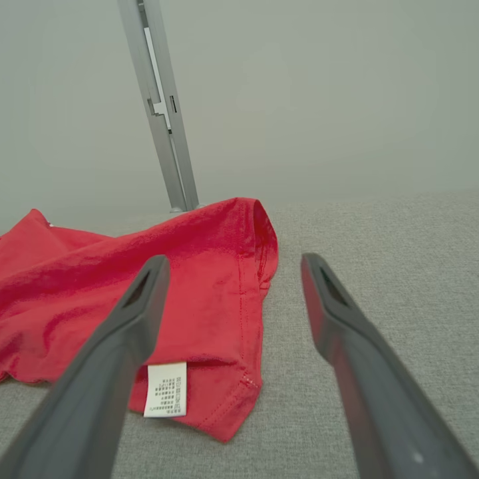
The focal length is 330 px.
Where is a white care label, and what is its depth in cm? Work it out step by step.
Location: (167, 374)
Edge pixels: (147, 389), (185, 390)
Size in the image = √((185 - 147)² + (390 - 389)²) = 38 px
Physical size ≈ 2.5 cm
Depth = focal length × physical size / size in the image = 330 × 2.5 / 38 = 21.7 cm
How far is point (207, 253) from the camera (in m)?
0.315
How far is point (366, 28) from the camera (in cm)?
60.8
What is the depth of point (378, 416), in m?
0.063
